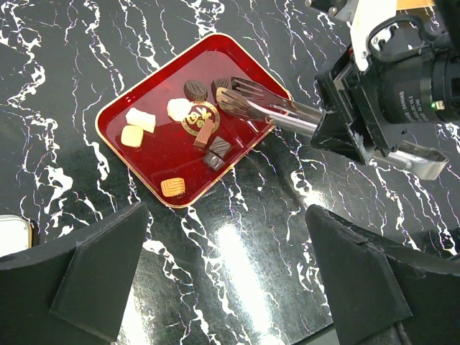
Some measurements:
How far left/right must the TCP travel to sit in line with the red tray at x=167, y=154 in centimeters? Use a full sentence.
For the fingers to line up with the red tray at x=167, y=154, the hand should shift 8.4 cm left.
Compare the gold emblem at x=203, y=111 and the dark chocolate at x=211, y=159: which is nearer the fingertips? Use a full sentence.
Between the gold emblem at x=203, y=111 and the dark chocolate at x=211, y=159, the closer to the fingers is the dark chocolate.
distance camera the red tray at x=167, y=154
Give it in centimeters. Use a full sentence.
The camera sees the red tray at x=167, y=154 at a depth of 37.1 cm.
